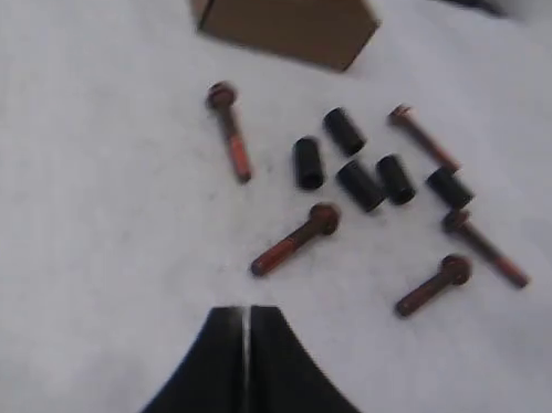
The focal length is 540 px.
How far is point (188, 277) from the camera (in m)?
0.262
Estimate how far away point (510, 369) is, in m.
0.327
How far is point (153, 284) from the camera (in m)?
0.251
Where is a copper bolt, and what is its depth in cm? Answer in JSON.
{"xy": [457, 224], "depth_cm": 38.2}
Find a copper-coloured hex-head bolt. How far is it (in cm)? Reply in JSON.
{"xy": [324, 216], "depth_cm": 31.7}
